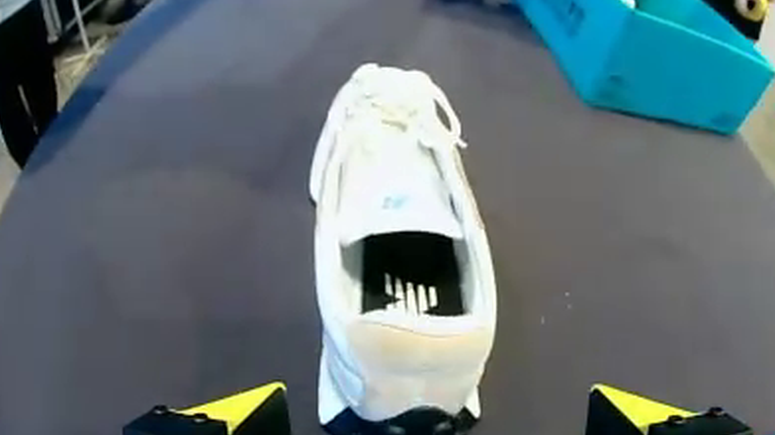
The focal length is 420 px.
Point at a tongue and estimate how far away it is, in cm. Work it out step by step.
Location: (394, 190)
Opposite edges: (340, 193), (445, 187)
Apparent size = sqrt((445 - 340)^2 + (193 - 187)^2) = 105 px
Real size ≈ 5.5 cm
Depth = focal length * real size / apparent size = 420 * 5.5 / 105 = 22.0 cm
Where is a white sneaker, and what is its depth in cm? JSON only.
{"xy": [406, 287], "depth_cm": 23.5}
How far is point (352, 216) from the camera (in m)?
0.20
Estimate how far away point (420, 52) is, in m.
0.47
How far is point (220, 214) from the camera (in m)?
0.29
